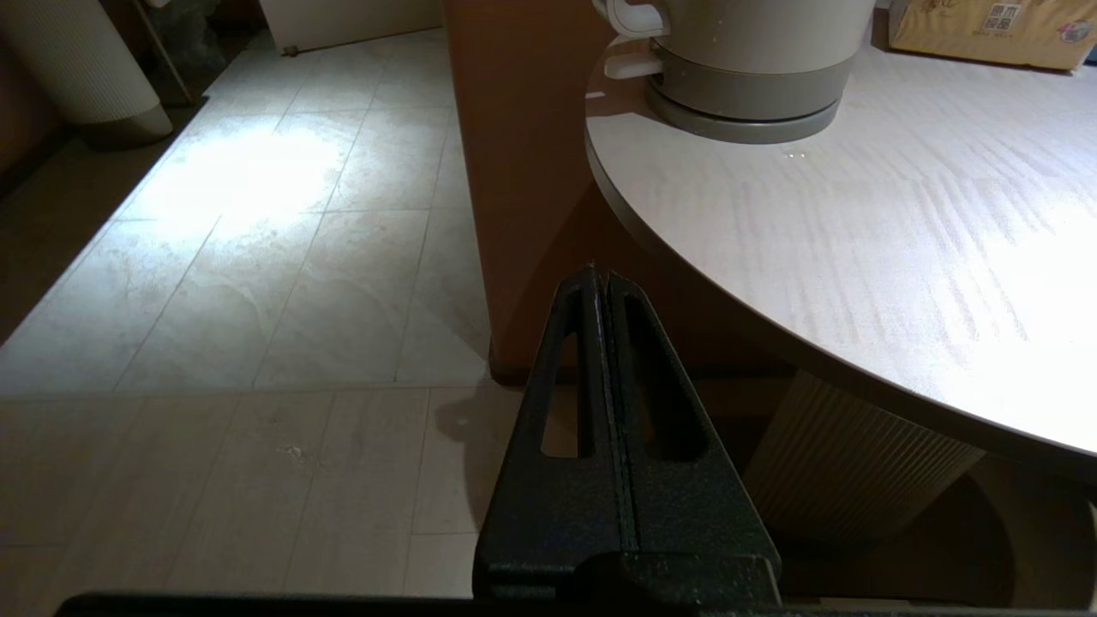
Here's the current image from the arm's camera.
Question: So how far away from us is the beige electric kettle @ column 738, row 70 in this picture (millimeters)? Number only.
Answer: 345

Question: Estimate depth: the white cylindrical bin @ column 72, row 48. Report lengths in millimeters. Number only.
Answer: 1443

